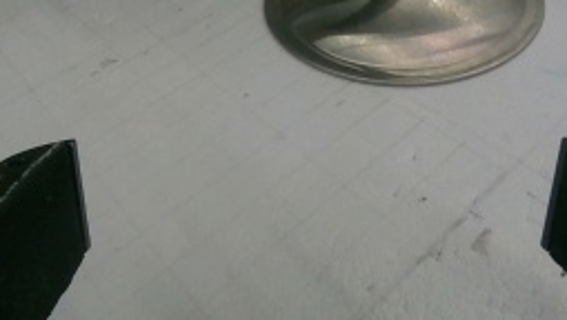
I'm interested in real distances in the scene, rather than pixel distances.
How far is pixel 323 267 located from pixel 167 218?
0.063 meters

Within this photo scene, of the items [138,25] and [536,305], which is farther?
[138,25]

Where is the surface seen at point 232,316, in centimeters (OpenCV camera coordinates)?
(-1.7, 5.2, 16.3)

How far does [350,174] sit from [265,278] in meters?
0.054

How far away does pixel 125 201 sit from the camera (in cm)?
19.6

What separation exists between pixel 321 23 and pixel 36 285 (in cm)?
20.6

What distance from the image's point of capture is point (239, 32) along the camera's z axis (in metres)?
0.259

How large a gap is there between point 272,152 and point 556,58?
13.9cm

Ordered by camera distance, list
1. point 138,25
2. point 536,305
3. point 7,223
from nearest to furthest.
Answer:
1. point 7,223
2. point 536,305
3. point 138,25

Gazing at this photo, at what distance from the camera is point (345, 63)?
232mm

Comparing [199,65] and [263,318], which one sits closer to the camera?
[263,318]

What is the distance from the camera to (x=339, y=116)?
215mm

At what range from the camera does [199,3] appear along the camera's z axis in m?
0.282

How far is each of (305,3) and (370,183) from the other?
0.397ft

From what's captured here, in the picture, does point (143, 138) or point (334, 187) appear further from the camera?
point (143, 138)

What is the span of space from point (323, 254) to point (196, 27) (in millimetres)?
155

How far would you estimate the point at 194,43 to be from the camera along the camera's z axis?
257 mm

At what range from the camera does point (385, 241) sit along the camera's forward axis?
6.90 inches

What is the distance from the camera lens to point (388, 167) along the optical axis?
0.195 m

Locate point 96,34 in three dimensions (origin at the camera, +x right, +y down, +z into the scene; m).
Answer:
(-0.108, -0.073, 0.271)

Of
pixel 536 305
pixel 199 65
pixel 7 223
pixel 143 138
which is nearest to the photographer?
pixel 7 223

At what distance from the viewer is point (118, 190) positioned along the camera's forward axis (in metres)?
0.200

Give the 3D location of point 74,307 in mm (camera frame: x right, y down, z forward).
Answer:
(-74, 52, 169)
